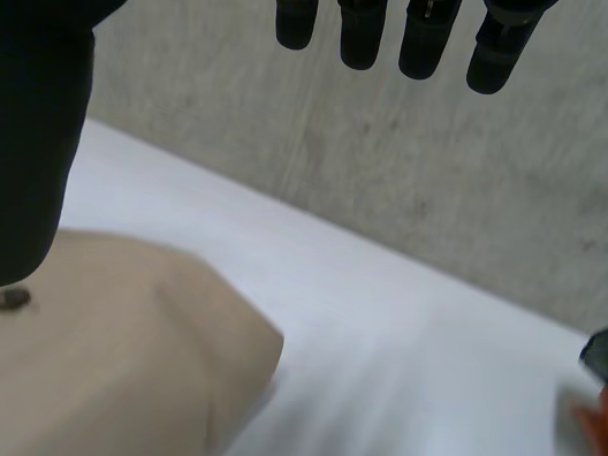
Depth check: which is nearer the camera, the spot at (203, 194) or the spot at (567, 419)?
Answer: The spot at (567, 419).
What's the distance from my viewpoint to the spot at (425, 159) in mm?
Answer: Approx. 625 millimeters.
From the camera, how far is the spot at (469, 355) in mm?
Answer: Approx. 435 millimeters.
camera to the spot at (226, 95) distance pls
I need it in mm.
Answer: Approx. 727 millimeters.
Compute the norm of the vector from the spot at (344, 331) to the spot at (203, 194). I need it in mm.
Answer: Approx. 325 millimeters.
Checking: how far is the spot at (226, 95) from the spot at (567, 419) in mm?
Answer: Approx. 612 millimeters.
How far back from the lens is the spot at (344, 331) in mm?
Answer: Approx. 401 millimeters.
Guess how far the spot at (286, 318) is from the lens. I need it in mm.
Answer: Approx. 390 millimeters.
